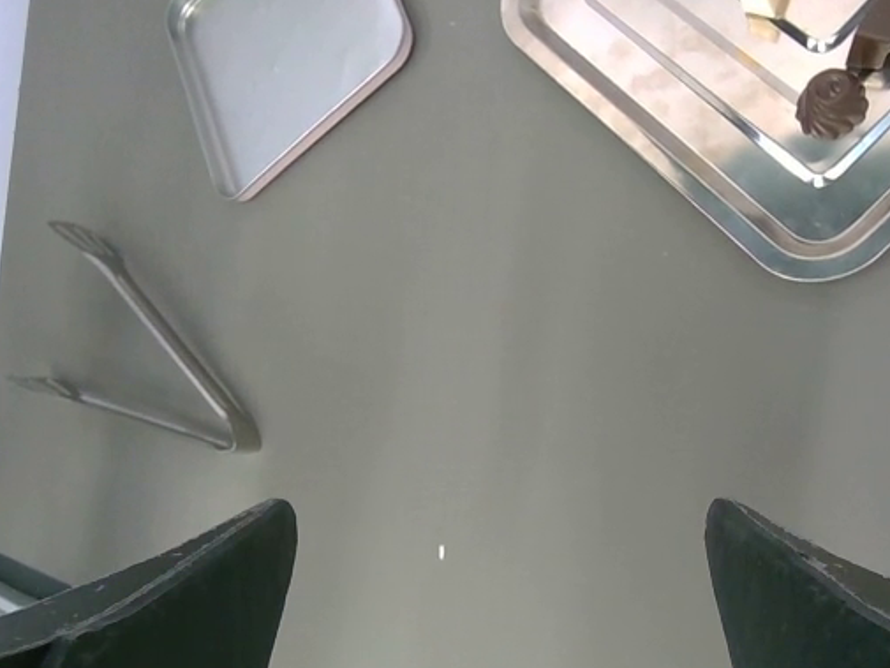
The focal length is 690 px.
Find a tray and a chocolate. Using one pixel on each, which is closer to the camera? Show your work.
Tray: at (667, 64), depth ≈ 35.0 cm
Chocolate: at (830, 103), depth ≈ 29.7 cm
Depths: 29.7 < 35.0
Closer: chocolate
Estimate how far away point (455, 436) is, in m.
0.402
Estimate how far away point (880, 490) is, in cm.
29.8
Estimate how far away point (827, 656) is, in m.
0.094
